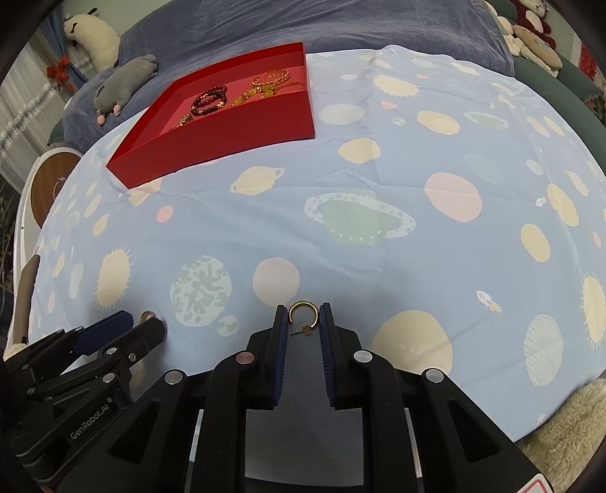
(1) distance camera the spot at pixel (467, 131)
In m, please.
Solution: around 0.174 meters
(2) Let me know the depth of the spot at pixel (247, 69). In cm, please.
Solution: around 29.7 centimeters
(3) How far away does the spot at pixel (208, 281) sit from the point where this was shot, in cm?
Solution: around 14.8 centimeters
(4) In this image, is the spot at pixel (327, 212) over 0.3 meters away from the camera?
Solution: no
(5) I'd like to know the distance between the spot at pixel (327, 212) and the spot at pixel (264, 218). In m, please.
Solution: around 0.044 meters
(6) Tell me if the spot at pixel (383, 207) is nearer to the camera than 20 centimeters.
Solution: yes
